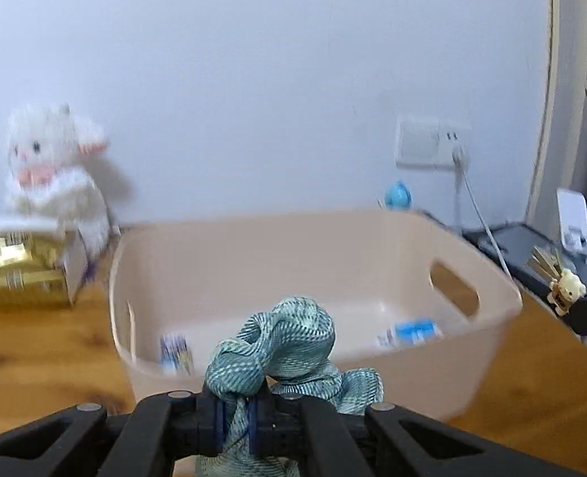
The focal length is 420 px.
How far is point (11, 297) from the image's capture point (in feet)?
1.343

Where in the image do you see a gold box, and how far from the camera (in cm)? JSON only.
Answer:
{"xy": [22, 274], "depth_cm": 41.0}

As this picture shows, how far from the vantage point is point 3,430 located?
0.855ft

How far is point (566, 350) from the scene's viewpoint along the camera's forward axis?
0.412 metres

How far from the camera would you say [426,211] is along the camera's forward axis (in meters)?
0.812

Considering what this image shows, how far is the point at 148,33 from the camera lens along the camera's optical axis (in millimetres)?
547

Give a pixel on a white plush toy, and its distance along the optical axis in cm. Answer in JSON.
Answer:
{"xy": [56, 172], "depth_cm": 48.6}

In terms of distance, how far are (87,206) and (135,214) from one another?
0.130 meters

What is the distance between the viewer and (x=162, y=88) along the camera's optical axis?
58.8cm

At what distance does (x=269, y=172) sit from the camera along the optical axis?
0.691 metres

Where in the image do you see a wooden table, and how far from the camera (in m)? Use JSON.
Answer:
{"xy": [28, 347], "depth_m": 0.361}

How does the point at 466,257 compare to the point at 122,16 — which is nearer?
the point at 466,257

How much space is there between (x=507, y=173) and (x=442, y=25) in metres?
0.355

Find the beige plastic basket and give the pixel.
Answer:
(489,313)

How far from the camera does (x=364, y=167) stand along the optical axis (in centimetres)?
73.7

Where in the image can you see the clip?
[559, 279]

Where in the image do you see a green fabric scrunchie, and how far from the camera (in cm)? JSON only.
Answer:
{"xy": [281, 352], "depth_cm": 12.7}

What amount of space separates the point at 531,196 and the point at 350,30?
0.581 metres

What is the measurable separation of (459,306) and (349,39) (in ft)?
1.520

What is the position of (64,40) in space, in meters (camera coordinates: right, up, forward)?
(-0.327, 0.306, 0.510)

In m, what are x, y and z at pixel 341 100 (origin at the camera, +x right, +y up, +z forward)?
(0.084, 0.230, 0.676)

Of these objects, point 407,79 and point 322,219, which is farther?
point 407,79

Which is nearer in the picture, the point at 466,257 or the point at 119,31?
the point at 466,257
